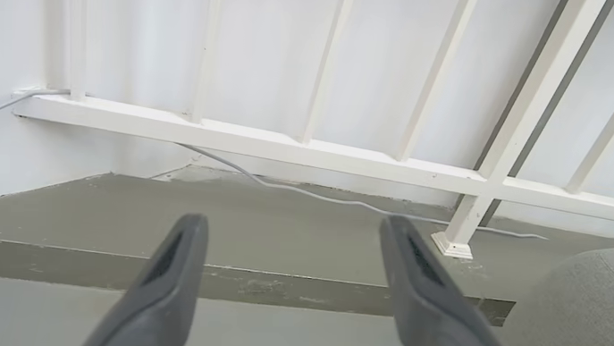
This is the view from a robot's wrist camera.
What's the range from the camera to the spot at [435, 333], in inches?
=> 3.0in.
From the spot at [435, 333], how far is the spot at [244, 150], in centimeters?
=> 69.3cm.
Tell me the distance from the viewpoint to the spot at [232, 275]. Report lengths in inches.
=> 28.3in.
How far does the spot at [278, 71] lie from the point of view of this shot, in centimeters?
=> 97.2cm.
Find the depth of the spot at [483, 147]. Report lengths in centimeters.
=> 115.2cm.
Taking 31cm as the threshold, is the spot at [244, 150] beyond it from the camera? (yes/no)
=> Yes.
